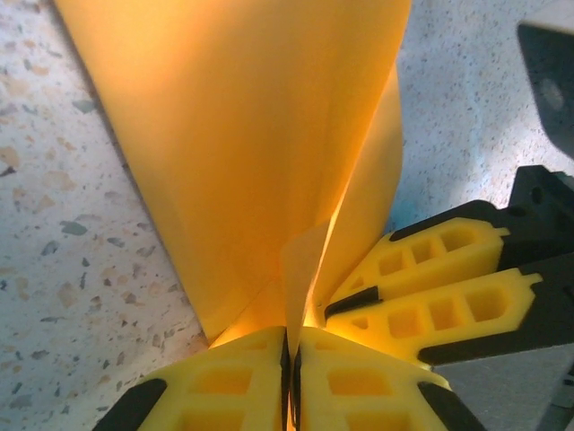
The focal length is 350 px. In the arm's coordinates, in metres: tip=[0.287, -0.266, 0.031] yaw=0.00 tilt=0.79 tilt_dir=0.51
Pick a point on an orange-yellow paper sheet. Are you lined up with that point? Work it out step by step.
Orange-yellow paper sheet: pixel (239, 102)
Spot straight below the gripper: (248, 319)
Error right in the image: about -0.003 m
Error up in the image: about 0.065 m
Image right, in the arm's axes = (cos(yaw), sin(yaw)) = (cos(0.00), sin(0.00)) = (1.000, 0.000)
Image up, in the arm's axes = (-sin(yaw), cos(yaw)) = (0.000, 1.000)
Move = error right * image right + error up * image up = -0.003 * (1.000, 0.000) + 0.065 * (0.000, 1.000) = (-0.003, 0.065) m
Goal = tip + move = (0.287, -0.266) + (-0.003, 0.065) = (0.284, -0.201) m
Distance to move = sqrt((-0.003)^2 + 0.065^2) = 0.065 m
Lined up (within 0.02 m)? 0.065 >= 0.02, so no
